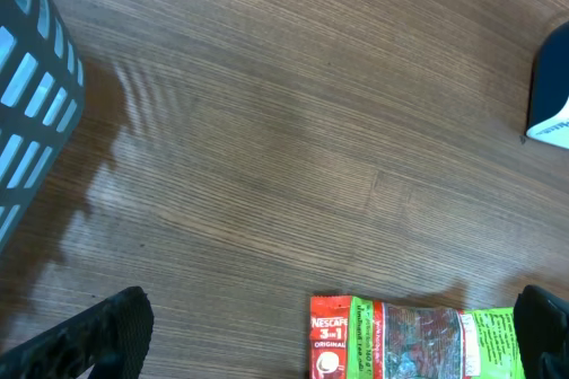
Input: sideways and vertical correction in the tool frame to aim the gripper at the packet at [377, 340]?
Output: 3.6 centimeters to the right, 18.4 centimeters down
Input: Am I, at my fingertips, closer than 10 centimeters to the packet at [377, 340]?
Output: no
